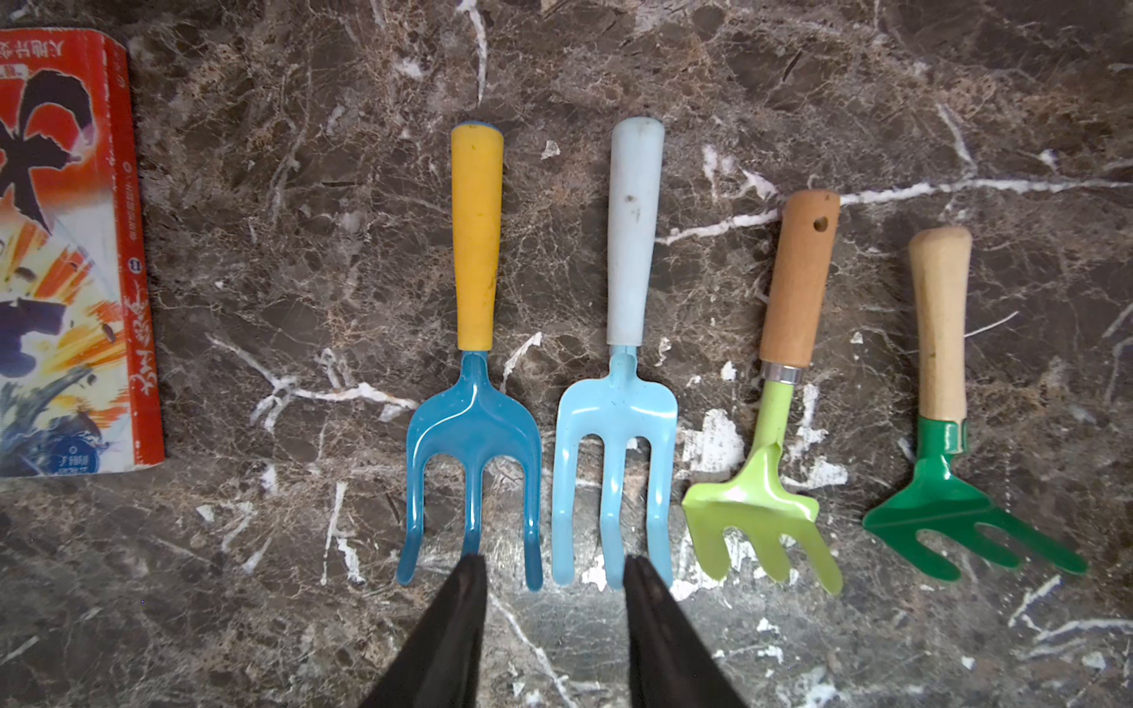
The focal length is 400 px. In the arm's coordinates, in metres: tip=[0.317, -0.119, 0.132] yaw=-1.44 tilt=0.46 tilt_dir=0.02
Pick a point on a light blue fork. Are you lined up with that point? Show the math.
Light blue fork: at (619, 409)
Where the gripper would land: (542, 453)
Error right in the picture ≈ 0.040 m
Error up in the picture ≈ 0.023 m
Picture right, in the arm's axes = (cos(yaw), sin(yaw)) = (cos(-1.44), sin(-1.44)) = (0.130, -0.991)
Picture up, in the arm's axes = (-sin(yaw), cos(yaw)) = (0.991, 0.130)
Move = error right × picture right + error up × picture up = 0.040 × (0.130, -0.991) + 0.023 × (0.991, 0.130) = (0.028, -0.037) m
Goal = tip + move = (0.317, -0.119) + (0.028, -0.037) = (0.345, -0.156) m
Distance to move = √(0.028² + (-0.037)²) = 0.046 m
Lined up (within 0.02 m)? 0.046 ≥ 0.02, so no
